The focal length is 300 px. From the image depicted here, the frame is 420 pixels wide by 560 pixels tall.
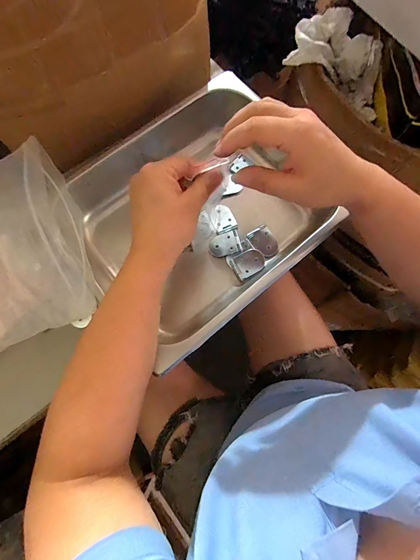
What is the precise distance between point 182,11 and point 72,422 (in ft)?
1.431

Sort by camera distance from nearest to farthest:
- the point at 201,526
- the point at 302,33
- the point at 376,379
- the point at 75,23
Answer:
the point at 201,526, the point at 75,23, the point at 302,33, the point at 376,379

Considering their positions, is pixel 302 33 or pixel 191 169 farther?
pixel 302 33

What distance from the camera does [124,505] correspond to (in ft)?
0.783

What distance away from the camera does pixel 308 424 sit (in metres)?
0.306

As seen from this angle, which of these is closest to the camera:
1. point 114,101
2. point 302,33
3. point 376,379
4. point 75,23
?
point 75,23

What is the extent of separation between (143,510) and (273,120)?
33.5 cm

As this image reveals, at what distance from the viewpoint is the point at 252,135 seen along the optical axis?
243 mm

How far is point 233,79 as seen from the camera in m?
0.408

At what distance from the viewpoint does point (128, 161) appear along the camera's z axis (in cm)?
41.9

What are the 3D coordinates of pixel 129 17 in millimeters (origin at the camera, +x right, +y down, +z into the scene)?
(-81, -266, 299)

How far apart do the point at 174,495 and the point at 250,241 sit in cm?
40.6

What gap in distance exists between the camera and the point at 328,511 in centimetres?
22.9

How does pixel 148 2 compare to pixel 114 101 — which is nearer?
pixel 148 2

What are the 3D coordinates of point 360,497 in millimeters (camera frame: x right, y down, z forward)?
(114, 165, 224)

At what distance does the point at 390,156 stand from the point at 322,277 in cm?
37.4

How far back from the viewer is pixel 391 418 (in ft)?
0.823

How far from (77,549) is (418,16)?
636 mm

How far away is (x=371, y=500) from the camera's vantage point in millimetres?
216

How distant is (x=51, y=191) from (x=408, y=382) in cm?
97.6

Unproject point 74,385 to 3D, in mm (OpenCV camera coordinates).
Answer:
(-118, 92, 257)

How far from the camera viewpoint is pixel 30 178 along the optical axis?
0.326 meters

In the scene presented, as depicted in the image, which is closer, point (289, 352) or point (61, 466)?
point (61, 466)
